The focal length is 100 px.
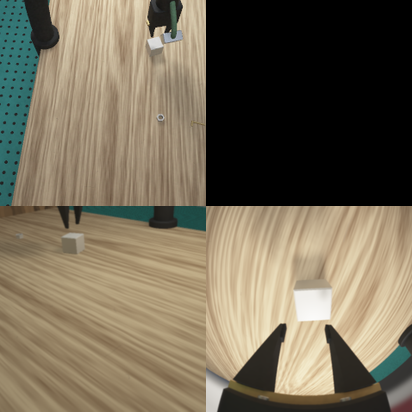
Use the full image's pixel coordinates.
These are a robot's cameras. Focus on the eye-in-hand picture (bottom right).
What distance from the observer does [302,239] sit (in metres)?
0.106

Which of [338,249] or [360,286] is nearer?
[338,249]

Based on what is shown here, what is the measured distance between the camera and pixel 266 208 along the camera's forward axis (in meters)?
0.078

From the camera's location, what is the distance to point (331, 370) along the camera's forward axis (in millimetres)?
271

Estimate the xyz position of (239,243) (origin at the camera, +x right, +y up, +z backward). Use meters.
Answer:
(-0.099, 0.093, -0.099)

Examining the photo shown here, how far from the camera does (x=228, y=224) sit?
0.078 m

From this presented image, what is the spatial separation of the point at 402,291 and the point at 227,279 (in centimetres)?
32.8

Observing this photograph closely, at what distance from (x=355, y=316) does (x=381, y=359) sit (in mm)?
282

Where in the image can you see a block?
(313, 300)

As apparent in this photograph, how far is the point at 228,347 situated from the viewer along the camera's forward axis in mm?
217

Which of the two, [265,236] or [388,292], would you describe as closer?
[265,236]

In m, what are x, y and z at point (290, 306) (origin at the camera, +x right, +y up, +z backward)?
(-0.029, 0.004, -0.153)

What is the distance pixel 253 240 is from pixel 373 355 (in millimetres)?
398

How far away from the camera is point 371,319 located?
6.81 inches

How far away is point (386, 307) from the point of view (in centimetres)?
16.0

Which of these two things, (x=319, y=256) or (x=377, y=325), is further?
(x=377, y=325)

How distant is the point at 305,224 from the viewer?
0.312 feet

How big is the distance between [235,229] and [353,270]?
0.185 metres
